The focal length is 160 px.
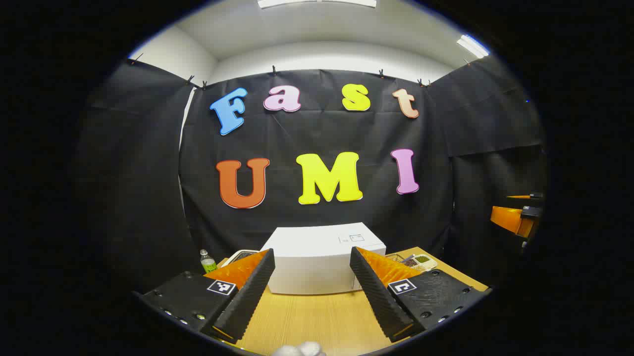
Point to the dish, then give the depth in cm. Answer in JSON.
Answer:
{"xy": [421, 262], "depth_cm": 51.1}

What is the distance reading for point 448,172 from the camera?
0.818 metres

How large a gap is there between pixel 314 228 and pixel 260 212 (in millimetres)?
307

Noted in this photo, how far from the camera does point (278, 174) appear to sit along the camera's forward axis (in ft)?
2.576

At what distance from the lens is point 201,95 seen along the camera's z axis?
0.695m

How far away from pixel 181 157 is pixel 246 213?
21.30 inches

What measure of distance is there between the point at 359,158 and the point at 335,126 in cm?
23.9

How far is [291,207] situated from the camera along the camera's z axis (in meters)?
0.786

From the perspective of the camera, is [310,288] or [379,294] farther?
[310,288]

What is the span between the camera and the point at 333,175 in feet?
2.667

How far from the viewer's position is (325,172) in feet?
2.661

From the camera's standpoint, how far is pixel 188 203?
650 millimetres

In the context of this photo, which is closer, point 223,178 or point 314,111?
point 223,178

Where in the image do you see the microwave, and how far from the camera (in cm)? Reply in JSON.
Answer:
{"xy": [322, 262], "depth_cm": 39.6}

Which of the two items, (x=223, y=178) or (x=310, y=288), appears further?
(x=223, y=178)

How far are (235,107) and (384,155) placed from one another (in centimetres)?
92.1

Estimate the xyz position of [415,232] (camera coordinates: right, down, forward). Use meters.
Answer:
(0.636, 0.378, 0.816)

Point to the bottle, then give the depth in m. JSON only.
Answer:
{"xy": [208, 261], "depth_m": 0.406}

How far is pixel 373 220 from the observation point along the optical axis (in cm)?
81.2

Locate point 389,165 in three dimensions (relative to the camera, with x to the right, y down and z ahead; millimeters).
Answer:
(410, -98, 823)
